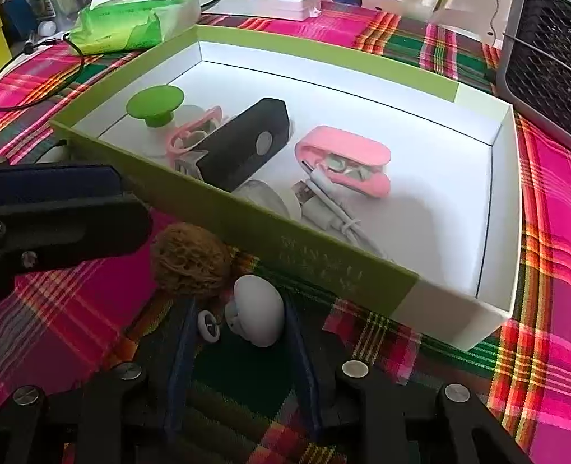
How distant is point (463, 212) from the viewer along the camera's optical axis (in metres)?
0.165

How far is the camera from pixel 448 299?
104 millimetres

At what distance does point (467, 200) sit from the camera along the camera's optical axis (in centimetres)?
16.9

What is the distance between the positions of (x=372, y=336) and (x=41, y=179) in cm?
13.1

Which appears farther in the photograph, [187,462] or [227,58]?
[227,58]

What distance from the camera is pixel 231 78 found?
24.1 cm

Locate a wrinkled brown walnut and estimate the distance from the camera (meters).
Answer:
(190, 267), 0.120 meters

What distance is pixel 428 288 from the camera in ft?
0.341

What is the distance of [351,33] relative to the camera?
31.8 centimetres

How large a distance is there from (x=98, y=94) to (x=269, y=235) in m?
0.153

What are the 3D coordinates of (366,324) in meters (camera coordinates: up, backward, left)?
(-0.036, -0.130, -0.032)

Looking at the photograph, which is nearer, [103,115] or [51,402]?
[51,402]

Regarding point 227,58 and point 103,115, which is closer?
point 103,115

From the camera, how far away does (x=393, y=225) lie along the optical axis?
0.159 m

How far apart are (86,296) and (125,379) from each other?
8.0cm

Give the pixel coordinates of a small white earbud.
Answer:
(259, 310)

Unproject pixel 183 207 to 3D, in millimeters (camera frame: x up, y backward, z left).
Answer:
(11, -146, 45)

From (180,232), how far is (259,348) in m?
0.053

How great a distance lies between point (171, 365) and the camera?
7.9cm
